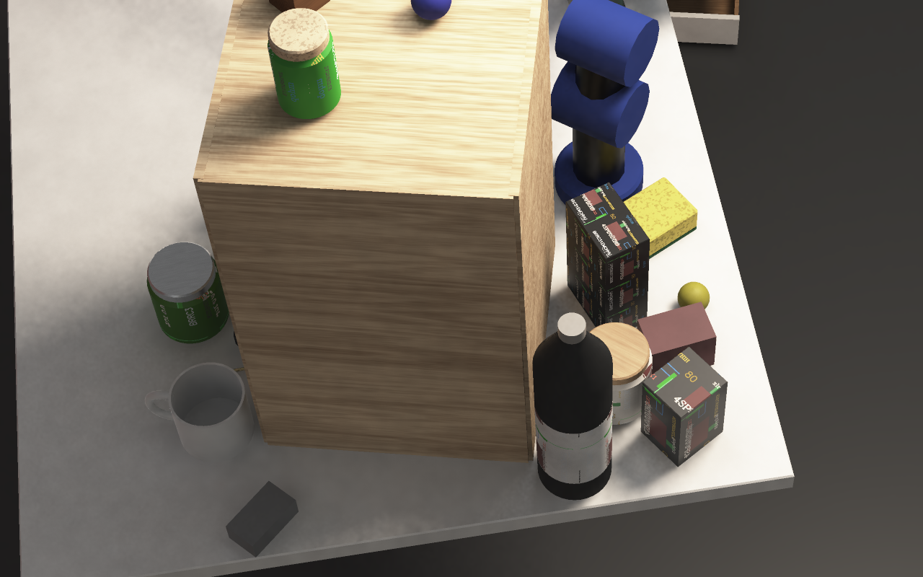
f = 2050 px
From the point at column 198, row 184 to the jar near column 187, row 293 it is 1.5 ft.
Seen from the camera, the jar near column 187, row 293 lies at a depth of 8.1 ft.
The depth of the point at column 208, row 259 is 8.2 ft.
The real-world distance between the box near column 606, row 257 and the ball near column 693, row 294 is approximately 0.6 ft.
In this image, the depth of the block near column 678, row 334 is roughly 8.1 ft.
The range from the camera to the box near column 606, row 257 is 7.8 ft.
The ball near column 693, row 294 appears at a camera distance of 8.3 ft.
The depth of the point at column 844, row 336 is 11.9 ft.
